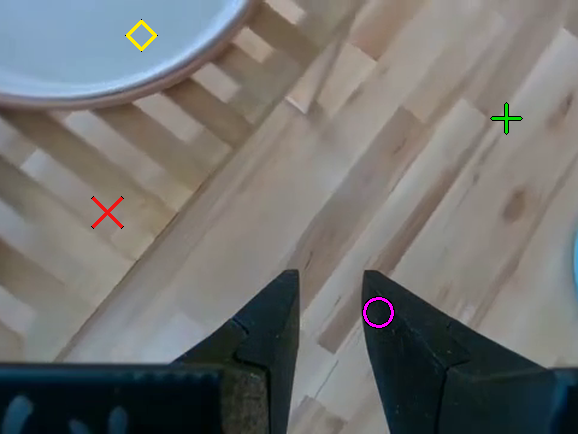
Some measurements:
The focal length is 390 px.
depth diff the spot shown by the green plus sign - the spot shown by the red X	21.9 centimeters
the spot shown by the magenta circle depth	8.9 centimeters
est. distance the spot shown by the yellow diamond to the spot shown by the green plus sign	36.2 centimeters
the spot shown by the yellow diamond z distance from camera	18.0 centimeters
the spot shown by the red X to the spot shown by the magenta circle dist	13.5 centimeters
